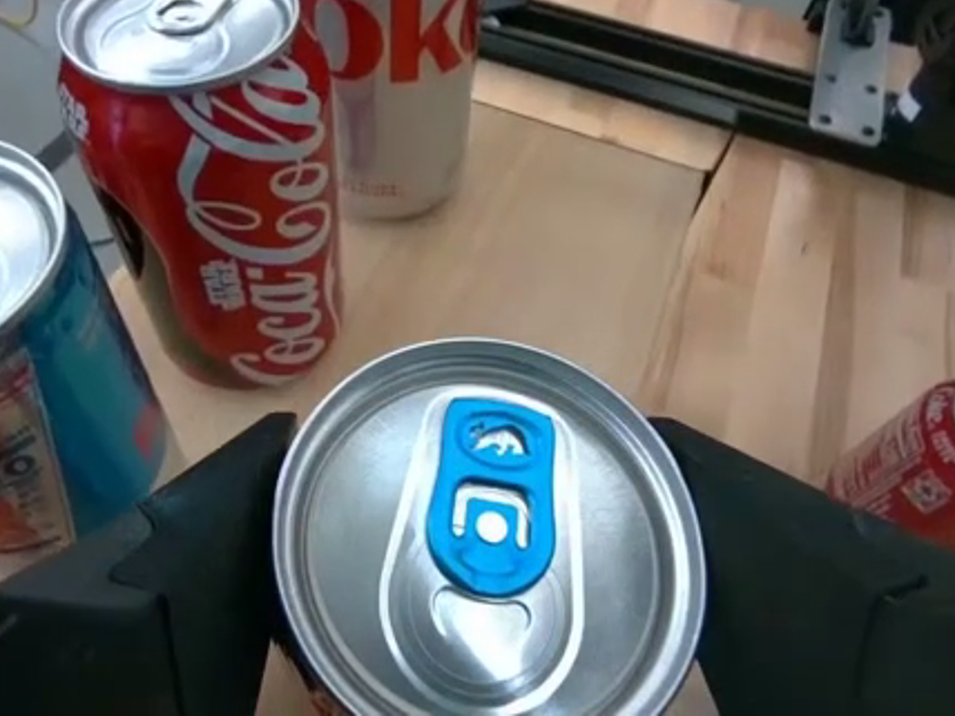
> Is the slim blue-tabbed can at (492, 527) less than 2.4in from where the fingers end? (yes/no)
yes
